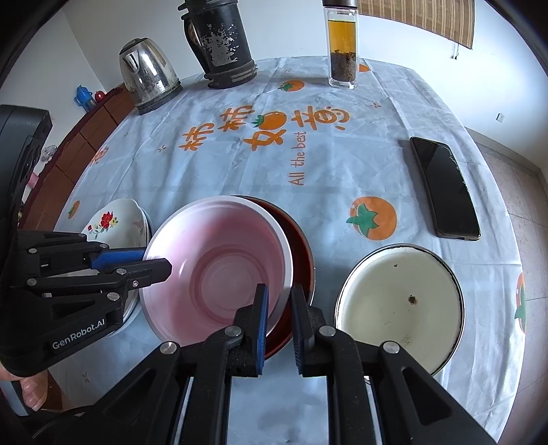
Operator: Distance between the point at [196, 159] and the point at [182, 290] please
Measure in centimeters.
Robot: About 21.1 cm.
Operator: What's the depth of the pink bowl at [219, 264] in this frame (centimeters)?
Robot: About 18.2 cm.
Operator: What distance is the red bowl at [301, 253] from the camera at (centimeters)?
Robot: About 13.7 cm.
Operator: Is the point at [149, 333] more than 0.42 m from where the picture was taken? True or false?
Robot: False.
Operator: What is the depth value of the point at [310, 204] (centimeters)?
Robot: About 22.1 cm.
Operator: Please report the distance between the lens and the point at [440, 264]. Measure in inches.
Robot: About 4.9 in.
